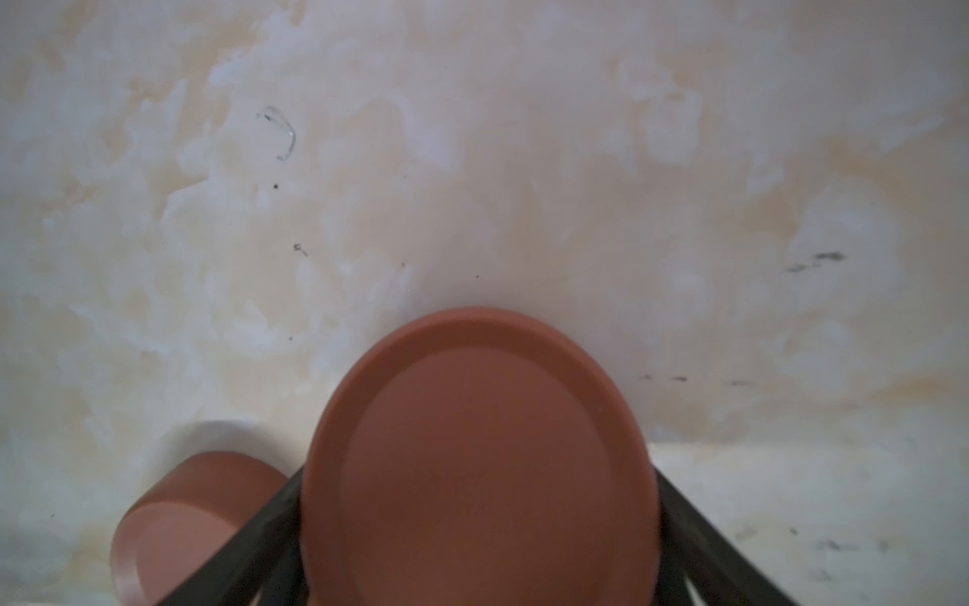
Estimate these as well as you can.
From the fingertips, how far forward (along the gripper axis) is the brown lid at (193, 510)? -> 8 millimetres.
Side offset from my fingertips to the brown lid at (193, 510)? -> My estimate is 96 millimetres left.
